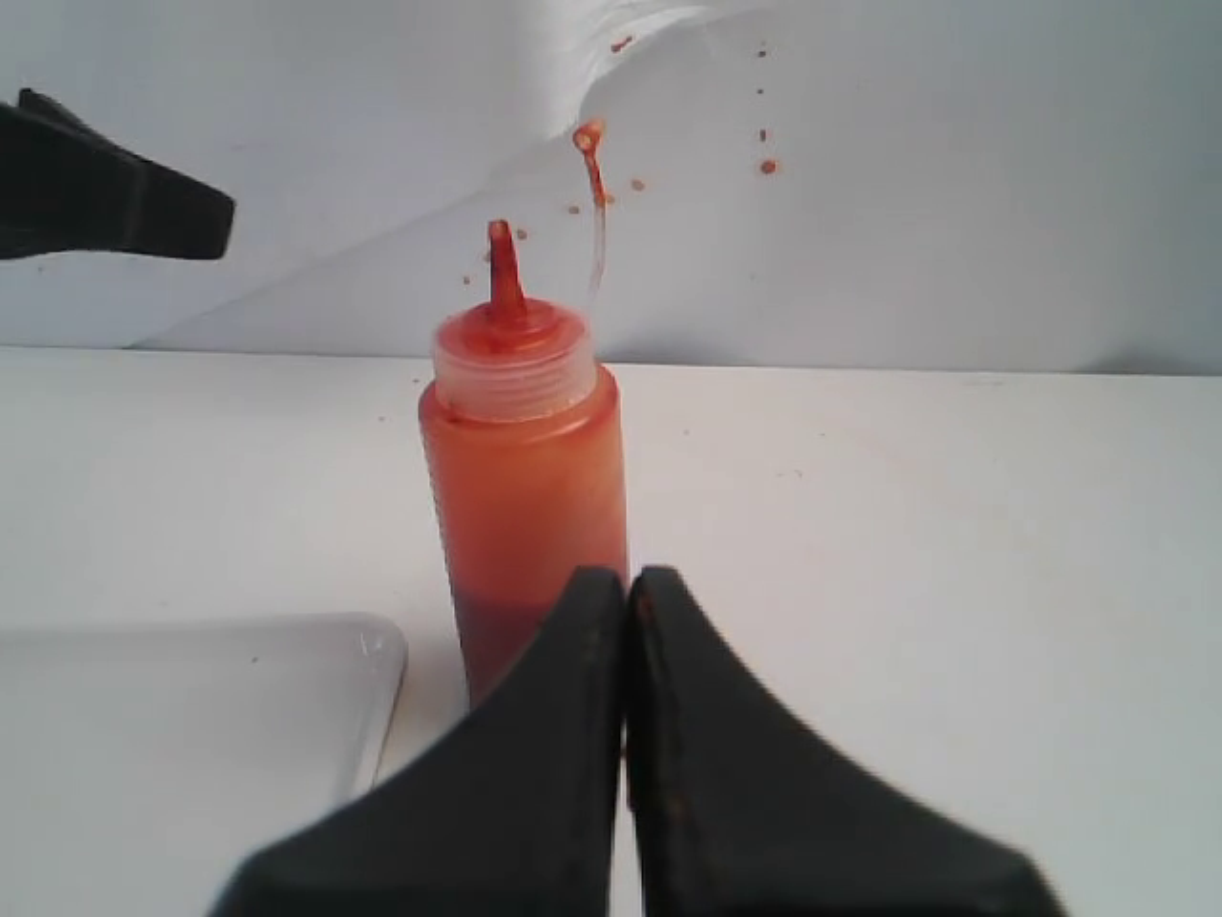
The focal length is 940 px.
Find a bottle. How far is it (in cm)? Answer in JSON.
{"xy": [520, 402], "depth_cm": 32.3}
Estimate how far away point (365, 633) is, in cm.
46.0
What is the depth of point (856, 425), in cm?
64.6
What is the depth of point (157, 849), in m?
0.360
